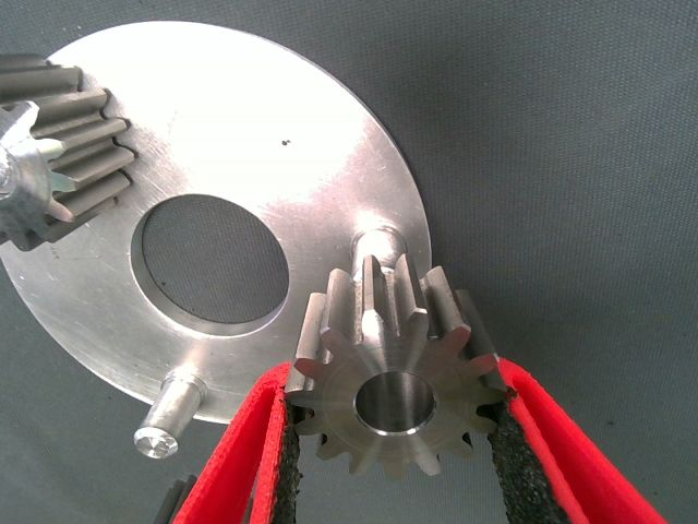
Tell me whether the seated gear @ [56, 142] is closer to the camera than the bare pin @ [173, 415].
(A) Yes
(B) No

(A)

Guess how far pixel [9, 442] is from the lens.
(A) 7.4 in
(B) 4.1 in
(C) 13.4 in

(A)

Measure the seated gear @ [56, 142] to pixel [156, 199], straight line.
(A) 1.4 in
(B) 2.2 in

(A)

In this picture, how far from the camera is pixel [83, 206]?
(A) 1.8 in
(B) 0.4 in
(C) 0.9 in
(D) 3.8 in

(D)

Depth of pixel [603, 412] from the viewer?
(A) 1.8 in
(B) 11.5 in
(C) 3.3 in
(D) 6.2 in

(D)

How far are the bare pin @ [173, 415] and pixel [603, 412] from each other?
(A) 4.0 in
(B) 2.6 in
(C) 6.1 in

(C)

